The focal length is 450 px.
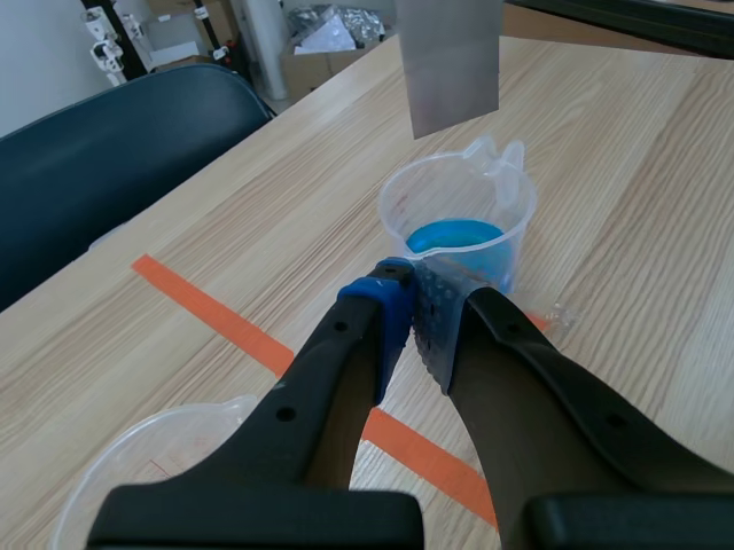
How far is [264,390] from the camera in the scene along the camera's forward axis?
0.989 feet

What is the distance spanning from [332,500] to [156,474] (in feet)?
0.656

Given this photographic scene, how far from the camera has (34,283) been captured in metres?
0.492

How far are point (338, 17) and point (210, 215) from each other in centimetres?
196.1

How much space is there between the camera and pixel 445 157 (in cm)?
29.8

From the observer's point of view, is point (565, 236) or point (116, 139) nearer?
point (565, 236)

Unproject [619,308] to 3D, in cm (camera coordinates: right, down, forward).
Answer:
(16.7, 1.7, 30.0)

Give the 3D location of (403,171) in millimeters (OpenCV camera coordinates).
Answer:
(21, -73, 294)

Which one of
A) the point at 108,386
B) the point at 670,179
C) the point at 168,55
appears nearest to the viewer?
the point at 108,386

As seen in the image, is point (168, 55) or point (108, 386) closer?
point (108, 386)

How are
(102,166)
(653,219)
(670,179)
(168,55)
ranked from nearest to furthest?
(653,219) → (670,179) → (102,166) → (168,55)

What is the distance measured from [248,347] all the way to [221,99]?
0.367 meters

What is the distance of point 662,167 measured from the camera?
386 mm

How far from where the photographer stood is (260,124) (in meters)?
0.571

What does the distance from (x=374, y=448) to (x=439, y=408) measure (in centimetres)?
4.6

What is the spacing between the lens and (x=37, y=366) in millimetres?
351

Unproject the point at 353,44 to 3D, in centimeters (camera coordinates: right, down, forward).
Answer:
(-7.7, -106.4, 199.1)

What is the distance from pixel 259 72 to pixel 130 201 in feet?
6.389

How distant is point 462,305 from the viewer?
99 millimetres

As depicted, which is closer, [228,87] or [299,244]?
[299,244]

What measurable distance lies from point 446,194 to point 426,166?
0.027m

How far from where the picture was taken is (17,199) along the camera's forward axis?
47.6 centimetres

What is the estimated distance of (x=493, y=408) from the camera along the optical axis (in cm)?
9.1
